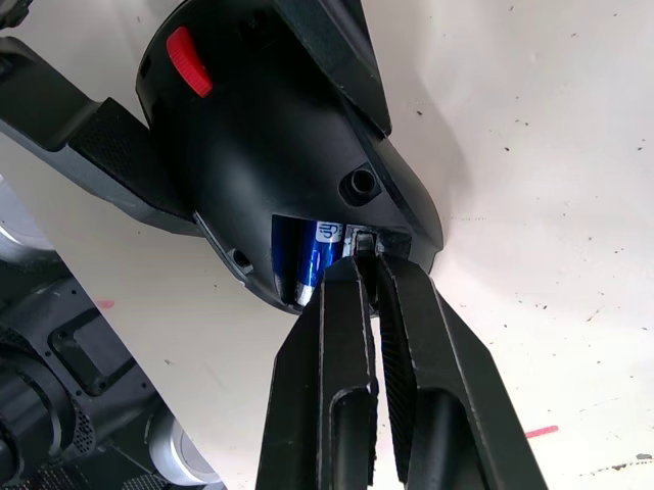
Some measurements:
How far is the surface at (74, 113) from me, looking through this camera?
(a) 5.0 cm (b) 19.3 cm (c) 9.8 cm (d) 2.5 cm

(c)

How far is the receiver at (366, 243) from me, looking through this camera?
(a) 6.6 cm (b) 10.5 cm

(b)

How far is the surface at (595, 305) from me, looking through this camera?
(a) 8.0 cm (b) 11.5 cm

(b)

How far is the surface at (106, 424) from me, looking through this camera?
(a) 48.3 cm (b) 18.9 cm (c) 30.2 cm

(c)

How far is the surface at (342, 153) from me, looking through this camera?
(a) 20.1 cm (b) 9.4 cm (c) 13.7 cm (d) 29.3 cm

(b)

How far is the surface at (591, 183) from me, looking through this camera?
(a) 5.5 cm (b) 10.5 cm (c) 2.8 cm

(b)

